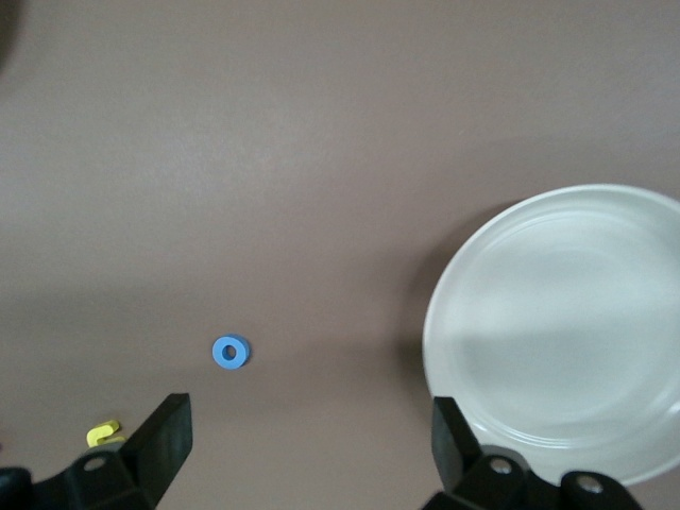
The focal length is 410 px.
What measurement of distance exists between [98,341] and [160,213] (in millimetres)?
113

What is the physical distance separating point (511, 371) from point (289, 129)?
22.4cm

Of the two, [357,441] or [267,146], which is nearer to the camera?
[267,146]

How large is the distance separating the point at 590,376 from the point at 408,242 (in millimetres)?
154

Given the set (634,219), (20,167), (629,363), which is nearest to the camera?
(634,219)

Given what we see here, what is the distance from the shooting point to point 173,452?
133mm

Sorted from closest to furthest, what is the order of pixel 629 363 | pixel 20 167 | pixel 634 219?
pixel 634 219 → pixel 629 363 → pixel 20 167

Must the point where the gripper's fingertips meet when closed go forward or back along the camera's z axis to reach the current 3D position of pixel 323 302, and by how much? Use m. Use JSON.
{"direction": "forward", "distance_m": 0.128}

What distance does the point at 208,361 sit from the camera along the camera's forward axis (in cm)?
30.7

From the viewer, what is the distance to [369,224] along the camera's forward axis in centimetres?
28.1

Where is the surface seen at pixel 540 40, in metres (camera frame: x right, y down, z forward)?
(0.124, -0.136, 0.256)

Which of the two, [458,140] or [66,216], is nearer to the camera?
[458,140]

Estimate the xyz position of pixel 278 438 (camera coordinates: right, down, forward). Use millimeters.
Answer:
(-48, 137, 310)

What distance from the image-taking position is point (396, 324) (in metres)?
0.289

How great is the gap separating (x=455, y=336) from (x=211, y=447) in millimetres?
204

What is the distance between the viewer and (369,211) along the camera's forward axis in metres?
0.280

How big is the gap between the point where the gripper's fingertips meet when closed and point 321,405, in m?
0.148

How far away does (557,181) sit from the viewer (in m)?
0.267

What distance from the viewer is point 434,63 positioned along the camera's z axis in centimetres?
26.3

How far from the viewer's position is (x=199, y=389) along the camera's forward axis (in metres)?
0.310

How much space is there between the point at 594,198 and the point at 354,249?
6.03 inches

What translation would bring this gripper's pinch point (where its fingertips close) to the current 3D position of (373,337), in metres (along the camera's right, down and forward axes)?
(0.033, -0.003, 0.128)

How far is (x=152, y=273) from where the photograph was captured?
0.987 ft

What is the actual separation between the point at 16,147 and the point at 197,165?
137 millimetres

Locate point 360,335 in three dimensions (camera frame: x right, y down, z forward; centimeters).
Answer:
(1.3, 5.6, 29.3)

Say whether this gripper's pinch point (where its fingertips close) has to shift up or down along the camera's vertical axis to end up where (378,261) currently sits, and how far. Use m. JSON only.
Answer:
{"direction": "up", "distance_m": 0.056}
